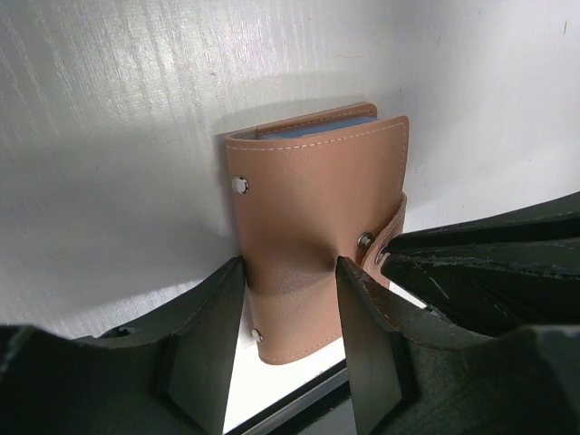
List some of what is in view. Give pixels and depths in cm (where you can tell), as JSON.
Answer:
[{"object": "credit cards", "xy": [335, 124]}, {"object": "white table", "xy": [109, 136], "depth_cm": 10.7}, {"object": "card holder", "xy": [313, 199], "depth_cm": 13.3}]

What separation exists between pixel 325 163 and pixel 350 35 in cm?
5.4

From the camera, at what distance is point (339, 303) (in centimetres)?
14.3

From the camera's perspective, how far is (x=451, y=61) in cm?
17.4

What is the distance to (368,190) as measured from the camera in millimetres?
149

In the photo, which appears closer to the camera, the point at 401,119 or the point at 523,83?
the point at 401,119

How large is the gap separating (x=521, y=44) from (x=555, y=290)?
0.502ft

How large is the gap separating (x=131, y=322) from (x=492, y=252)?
0.397 ft

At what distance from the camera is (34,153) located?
9.9cm

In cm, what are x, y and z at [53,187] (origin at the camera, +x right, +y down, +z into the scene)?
(-7.1, -1.1, 10.5)

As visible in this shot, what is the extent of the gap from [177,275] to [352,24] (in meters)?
0.12

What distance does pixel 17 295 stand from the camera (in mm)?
111

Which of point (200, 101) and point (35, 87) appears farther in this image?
point (200, 101)

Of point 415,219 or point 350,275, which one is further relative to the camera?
point 415,219

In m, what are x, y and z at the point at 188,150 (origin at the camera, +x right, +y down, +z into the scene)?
(-0.036, -0.025, 0.122)

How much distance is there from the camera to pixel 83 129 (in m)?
0.10

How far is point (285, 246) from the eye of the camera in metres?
0.14

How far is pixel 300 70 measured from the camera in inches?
5.23
